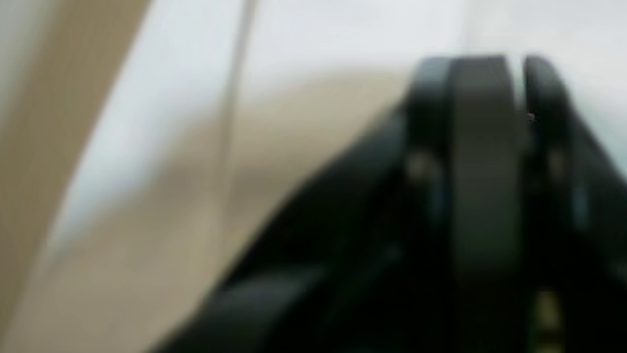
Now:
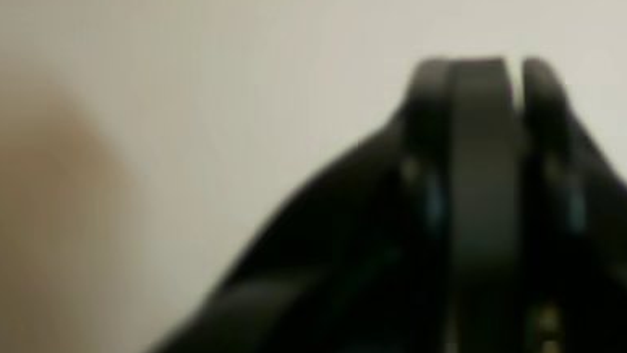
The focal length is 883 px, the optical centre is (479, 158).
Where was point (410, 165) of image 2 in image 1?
on the gripper
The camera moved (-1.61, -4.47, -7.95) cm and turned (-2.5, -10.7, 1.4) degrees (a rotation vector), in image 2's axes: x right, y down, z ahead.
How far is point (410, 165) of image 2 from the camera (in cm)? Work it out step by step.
Match in image 1: it moves with the camera, so can't triangulate
Depth by eye: about 9.8 cm
